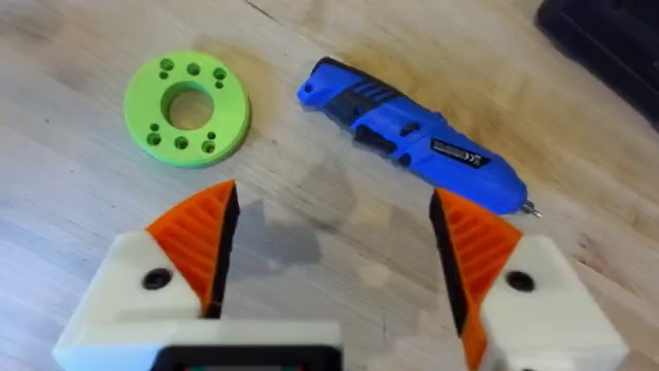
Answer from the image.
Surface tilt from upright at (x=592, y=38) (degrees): 2°
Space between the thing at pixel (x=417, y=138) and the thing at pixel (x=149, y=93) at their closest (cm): 3.8 centimetres
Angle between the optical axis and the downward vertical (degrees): 12°
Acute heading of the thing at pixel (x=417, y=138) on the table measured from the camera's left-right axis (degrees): 29°
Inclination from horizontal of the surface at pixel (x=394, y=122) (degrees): 17°
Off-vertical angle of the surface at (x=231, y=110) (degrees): 89°
